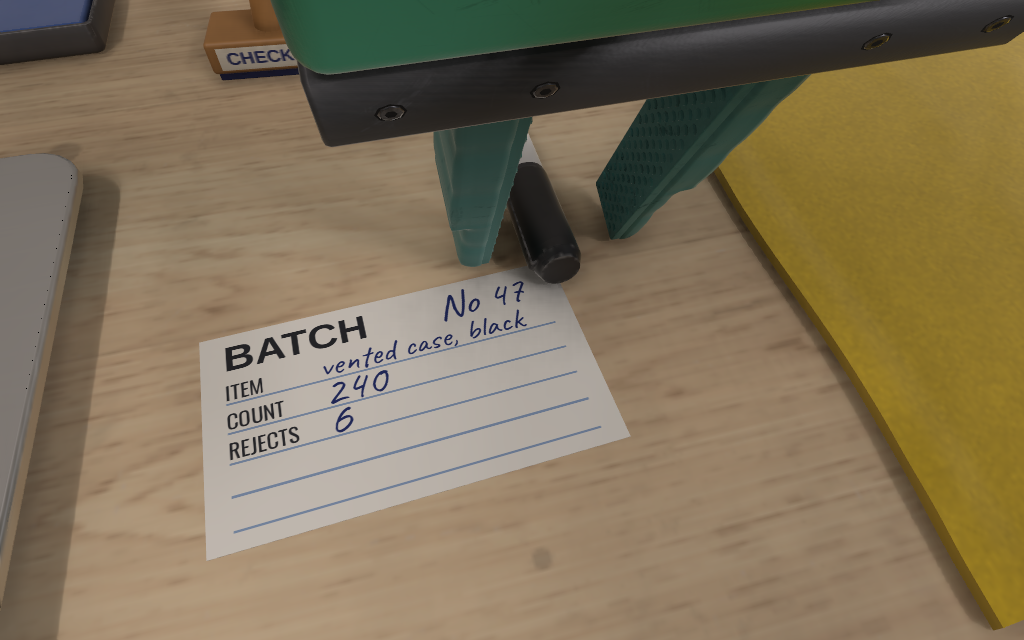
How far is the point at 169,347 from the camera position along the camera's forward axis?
219 mm

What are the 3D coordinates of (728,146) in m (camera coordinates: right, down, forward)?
(0.058, -0.047, 0.173)

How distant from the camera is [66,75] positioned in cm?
31.2

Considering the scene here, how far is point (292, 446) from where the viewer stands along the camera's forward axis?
19.8 cm

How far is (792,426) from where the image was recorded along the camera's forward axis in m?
0.203

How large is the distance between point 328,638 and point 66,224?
172mm

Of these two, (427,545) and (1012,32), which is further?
(427,545)

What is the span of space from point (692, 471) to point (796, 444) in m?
0.035

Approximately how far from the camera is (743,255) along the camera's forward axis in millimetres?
246

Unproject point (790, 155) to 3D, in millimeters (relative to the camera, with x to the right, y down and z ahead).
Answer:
(119, -70, 274)

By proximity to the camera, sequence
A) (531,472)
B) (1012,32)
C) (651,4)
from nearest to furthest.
(651,4) < (1012,32) < (531,472)

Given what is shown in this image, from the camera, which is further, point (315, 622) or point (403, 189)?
point (403, 189)

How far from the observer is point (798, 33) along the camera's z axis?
0.101 metres

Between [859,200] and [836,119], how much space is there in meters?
0.052

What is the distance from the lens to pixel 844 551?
180 millimetres

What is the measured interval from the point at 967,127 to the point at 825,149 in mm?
69

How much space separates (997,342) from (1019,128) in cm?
13.0

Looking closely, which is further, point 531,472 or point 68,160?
point 68,160

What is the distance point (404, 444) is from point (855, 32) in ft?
0.508

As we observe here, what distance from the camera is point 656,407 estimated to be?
20.7cm

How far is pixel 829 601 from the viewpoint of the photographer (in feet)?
0.566

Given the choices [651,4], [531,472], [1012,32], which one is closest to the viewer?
[651,4]

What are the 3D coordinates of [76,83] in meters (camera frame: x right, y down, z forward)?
(-0.208, -0.113, 0.308)
